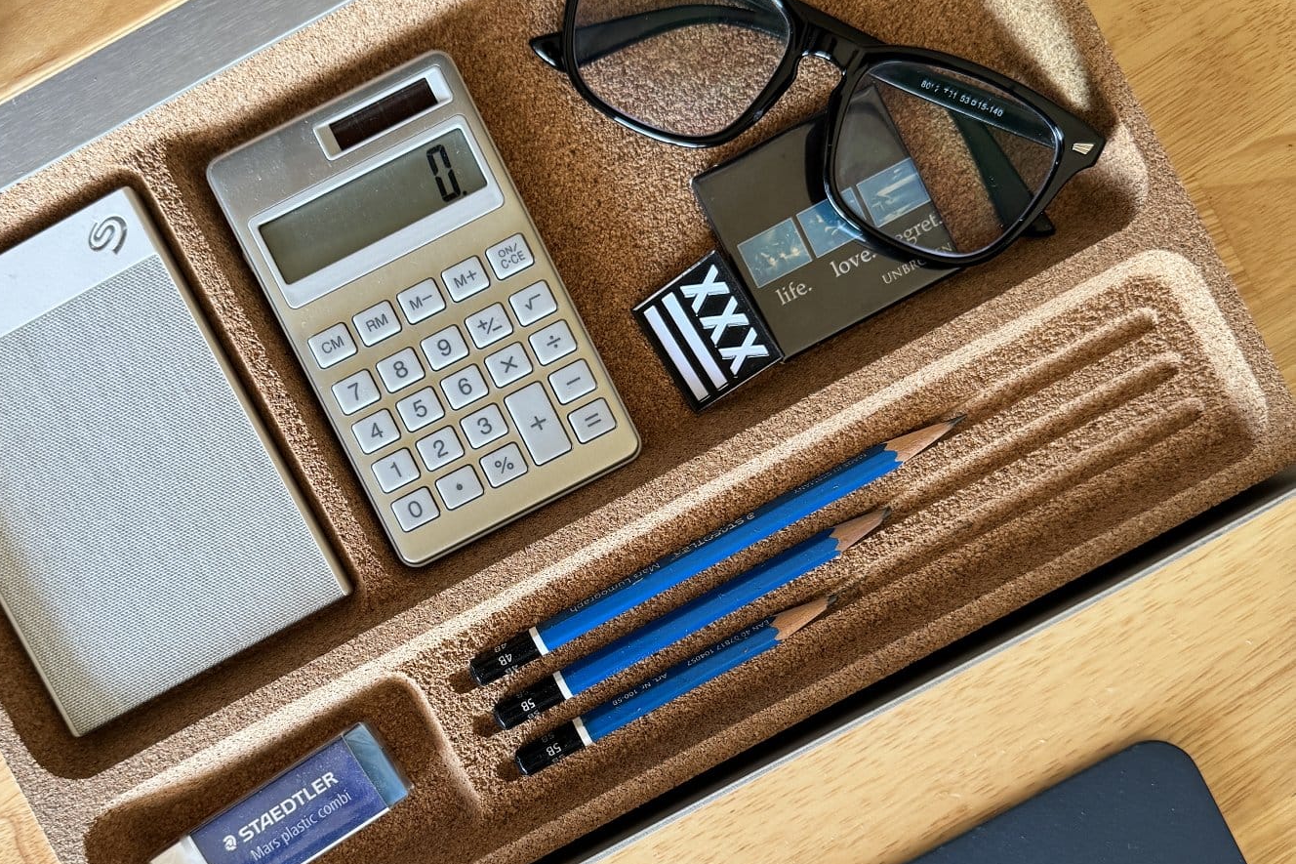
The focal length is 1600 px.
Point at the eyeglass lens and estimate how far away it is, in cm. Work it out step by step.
Position in the image: (939, 156)
Endpoints: (839, 127), (1042, 185)
Size in the image = √((1042 − 839)² + (185 − 127)²) = 211 px
Physical size ≈ 5.4 cm
Depth = focal length × physical size ÷ size in the image = 1600 × 5.4 ÷ 211 = 40.9 cm
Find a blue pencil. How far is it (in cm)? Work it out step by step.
Position in the image: (703, 555)
Endpoints: (472, 676), (956, 418)
Size in the image = √((956 − 472)² + (676 − 418)²) = 548 px
Physical size ≈ 13.8 cm
Depth = focal length × physical size ÷ size in the image = 1600 × 13.8 ÷ 548 = 40.3 cm
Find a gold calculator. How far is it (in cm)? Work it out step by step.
Position in the image: (424, 308)
Endpoints: (322, 109), (525, 508)
Size in the image = √((525 − 322)² + (508 − 109)²) = 448 px
Physical size ≈ 11.2 cm
Depth = focal length × physical size ÷ size in the image = 1600 × 11.2 ÷ 448 = 40.0 cm
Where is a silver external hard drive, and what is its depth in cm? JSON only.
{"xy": [103, 461], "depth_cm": 39.8}
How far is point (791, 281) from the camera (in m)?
0.405
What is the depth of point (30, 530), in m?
0.399
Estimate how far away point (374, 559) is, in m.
0.400
